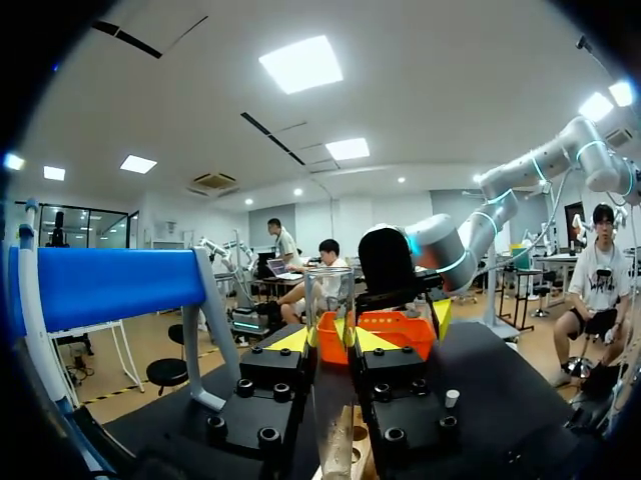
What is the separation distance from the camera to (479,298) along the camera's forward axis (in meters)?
3.323

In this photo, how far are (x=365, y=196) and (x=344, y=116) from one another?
124.65 inches

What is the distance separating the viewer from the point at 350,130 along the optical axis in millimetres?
2549

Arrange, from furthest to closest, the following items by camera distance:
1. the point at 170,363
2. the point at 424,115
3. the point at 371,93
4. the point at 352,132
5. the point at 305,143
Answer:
the point at 305,143, the point at 352,132, the point at 424,115, the point at 371,93, the point at 170,363

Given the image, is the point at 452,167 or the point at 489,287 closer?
the point at 489,287

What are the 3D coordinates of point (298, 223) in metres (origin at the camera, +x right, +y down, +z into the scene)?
(-0.883, -0.749, 5.851)

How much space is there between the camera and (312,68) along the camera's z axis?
131.4cm

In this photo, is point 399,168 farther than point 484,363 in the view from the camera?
Yes

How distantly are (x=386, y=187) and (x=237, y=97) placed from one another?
3.897 metres

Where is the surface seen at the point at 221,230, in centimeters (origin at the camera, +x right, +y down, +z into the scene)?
(-300.3, -55.0, 531.5)

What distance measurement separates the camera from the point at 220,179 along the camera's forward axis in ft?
12.036

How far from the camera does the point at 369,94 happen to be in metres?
1.779

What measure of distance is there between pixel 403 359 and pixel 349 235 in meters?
5.333

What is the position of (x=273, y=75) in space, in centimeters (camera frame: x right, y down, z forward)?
(-49.9, -153.9, 134.5)

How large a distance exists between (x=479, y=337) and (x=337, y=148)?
3074mm

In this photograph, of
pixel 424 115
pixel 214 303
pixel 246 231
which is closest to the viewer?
pixel 214 303

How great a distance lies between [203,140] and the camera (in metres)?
2.248

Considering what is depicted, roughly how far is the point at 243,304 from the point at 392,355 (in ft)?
9.946

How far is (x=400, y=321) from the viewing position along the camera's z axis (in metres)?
0.534

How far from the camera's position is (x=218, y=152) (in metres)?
2.668

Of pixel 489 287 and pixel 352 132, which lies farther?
pixel 352 132

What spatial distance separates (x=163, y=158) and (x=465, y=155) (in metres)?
5.118

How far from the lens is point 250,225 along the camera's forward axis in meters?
6.292
